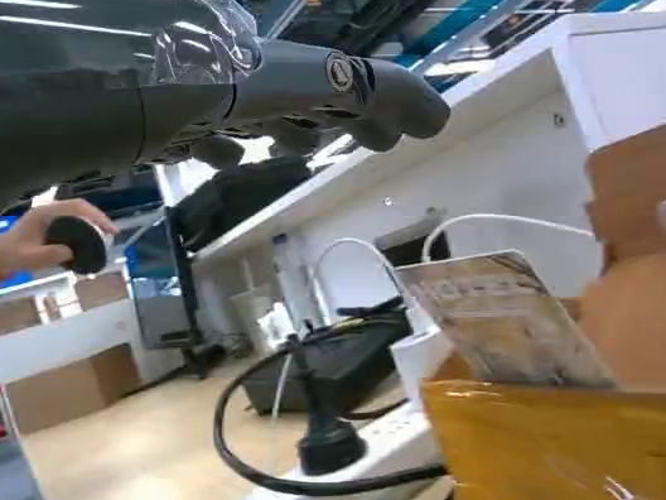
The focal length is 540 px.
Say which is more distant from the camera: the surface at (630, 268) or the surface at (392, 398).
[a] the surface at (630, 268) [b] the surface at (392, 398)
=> b
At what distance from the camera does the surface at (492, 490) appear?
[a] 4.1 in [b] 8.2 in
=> b
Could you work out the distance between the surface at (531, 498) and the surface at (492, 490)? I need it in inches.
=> 0.7 in
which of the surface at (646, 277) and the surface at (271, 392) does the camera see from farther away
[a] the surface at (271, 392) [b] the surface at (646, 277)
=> a
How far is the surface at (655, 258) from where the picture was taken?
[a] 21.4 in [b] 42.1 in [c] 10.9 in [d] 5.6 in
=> c
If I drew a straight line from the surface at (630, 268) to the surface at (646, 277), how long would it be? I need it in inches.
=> 0.6 in
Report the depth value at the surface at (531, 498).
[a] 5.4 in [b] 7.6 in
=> b
